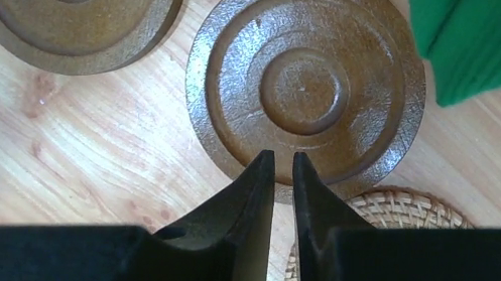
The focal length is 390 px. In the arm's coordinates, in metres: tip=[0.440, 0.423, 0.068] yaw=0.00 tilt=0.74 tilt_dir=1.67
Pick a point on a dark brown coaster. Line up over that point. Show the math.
Dark brown coaster: pixel (305, 64)
Going straight down, the gripper lands at: (293, 141)
Gap right in the image ≈ 0.006 m
Gap up in the image ≈ 0.036 m
Image right, in the arm's axes = (cos(yaw), sin(yaw)) = (cos(0.00), sin(0.00)) = (1.000, 0.000)
Image up, in the arm's axes = (-sin(yaw), cos(yaw)) = (0.000, 1.000)
Move = gap right × image right + gap up × image up = 0.006 × (1.000, 0.000) + 0.036 × (0.000, 1.000) = (0.006, 0.036) m
New position = tip + move = (0.440, 0.423) + (0.006, 0.036) = (0.446, 0.459) m
Distance to move = √(0.006² + 0.036²) = 0.036 m
Lined up before the move (within 0.02 m)? 0.036 ≥ 0.02, so no
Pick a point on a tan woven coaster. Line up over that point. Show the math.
Tan woven coaster: pixel (390, 207)
Going straight down, the gripper lands at: (293, 141)
Gap right in the image ≈ 0.048 m
Gap up in the image ≈ -0.034 m
Image right, in the arm's axes = (cos(yaw), sin(yaw)) = (cos(0.00), sin(0.00)) = (1.000, 0.000)
Image up, in the arm's axes = (-sin(yaw), cos(yaw)) = (0.000, 1.000)
Move = gap right × image right + gap up × image up = 0.048 × (1.000, 0.000) + (-0.034) × (0.000, 1.000) = (0.048, -0.034) m
New position = tip + move = (0.440, 0.423) + (0.048, -0.034) = (0.488, 0.389) m
Distance to move = √(0.048² + (-0.034)²) = 0.059 m
Lined up before the move (within 0.02 m)? 0.059 ≥ 0.02, so no
